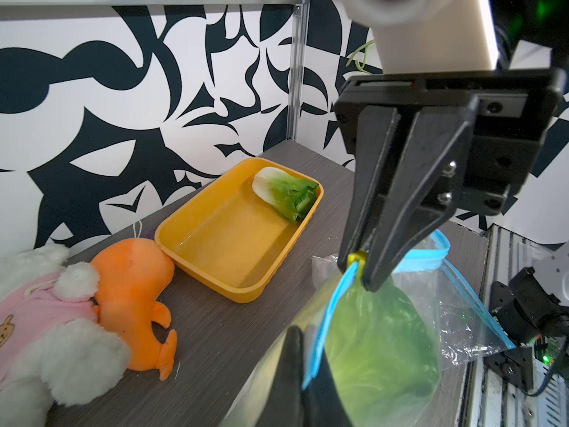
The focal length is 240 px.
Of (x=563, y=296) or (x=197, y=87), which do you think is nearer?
(x=563, y=296)

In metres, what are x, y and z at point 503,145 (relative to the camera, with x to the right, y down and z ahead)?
(0.109, -0.032, 0.111)

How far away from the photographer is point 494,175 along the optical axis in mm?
123

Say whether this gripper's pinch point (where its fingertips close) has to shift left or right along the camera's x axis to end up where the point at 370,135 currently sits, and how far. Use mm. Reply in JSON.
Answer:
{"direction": "right", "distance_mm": 39}

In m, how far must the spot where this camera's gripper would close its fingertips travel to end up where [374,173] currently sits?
0.078

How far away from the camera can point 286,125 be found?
916mm

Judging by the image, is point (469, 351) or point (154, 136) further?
point (154, 136)

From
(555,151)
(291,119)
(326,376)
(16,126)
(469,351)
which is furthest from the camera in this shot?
(291,119)

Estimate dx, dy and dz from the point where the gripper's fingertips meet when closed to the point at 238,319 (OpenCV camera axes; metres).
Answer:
(-0.088, 0.131, 0.345)

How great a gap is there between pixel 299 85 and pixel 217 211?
517 mm

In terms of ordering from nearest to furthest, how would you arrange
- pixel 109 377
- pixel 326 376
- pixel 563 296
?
1. pixel 326 376
2. pixel 109 377
3. pixel 563 296

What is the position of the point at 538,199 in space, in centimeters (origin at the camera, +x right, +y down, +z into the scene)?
(63.0, -3.3, 55.2)

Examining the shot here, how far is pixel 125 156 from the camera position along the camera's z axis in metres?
0.516

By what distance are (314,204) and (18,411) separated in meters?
0.500

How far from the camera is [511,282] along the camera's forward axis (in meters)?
0.405

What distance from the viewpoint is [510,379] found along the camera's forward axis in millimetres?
385

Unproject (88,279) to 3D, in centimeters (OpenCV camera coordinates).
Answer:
(-27.7, 8.6, 35.9)

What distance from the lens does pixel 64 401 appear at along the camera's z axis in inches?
10.66

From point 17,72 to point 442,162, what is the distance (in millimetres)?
543

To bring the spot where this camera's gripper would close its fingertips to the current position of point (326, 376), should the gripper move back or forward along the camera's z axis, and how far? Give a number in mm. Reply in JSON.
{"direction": "back", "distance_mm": 27}

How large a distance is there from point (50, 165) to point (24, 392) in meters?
0.317

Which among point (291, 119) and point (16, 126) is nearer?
point (16, 126)

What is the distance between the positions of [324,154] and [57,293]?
2.620 feet

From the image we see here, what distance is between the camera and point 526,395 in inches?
14.78

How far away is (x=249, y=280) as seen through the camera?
487mm

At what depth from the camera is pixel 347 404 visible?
0.152 metres

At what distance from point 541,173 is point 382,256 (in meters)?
0.715
